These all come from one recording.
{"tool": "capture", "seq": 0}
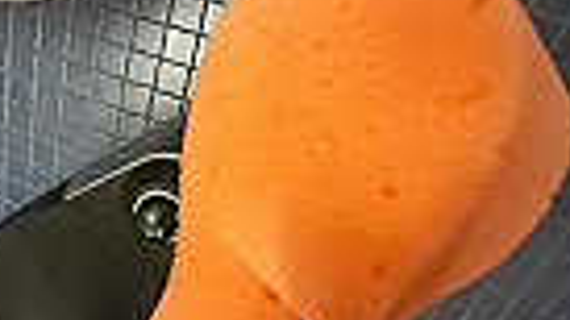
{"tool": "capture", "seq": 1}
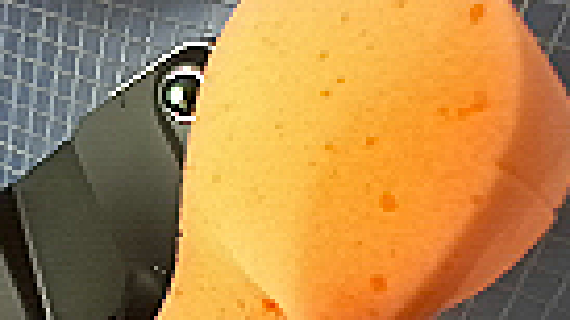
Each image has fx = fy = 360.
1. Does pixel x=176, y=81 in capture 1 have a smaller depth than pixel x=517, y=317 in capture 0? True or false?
true
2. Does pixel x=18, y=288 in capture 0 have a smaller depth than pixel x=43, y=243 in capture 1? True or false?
true
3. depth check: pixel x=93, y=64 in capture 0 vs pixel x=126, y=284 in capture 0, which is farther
pixel x=93, y=64 in capture 0
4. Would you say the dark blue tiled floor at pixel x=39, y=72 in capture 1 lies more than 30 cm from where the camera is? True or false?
true
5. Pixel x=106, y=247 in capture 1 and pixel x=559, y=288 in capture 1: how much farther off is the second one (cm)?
11.7
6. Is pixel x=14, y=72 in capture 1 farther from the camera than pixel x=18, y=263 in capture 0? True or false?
true
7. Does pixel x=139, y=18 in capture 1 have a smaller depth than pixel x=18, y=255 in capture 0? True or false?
false
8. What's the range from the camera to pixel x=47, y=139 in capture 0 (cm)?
62.0
